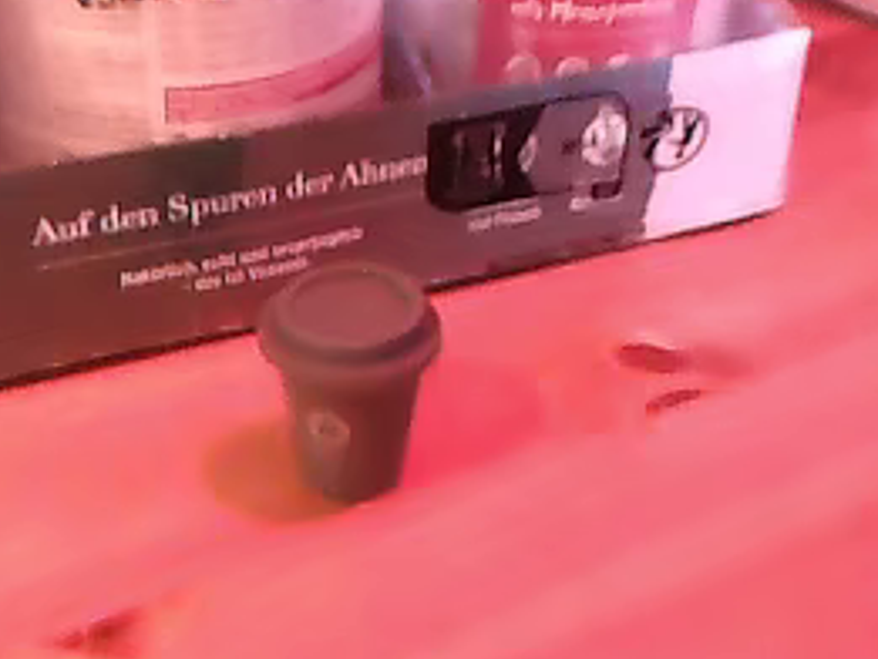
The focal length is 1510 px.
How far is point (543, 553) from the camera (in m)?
0.303
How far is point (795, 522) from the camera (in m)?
0.313
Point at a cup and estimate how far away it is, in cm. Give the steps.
Location: (351, 327)
Endpoints: (329, 268), (396, 483)
Size in the image = sqrt((396 - 329)^2 + (483 - 268)^2) = 225 px
Real size: about 4.7 cm
Depth = focal length * real size / size in the image = 1510 * 4.7 / 225 = 31.5 cm
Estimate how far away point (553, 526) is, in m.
0.309
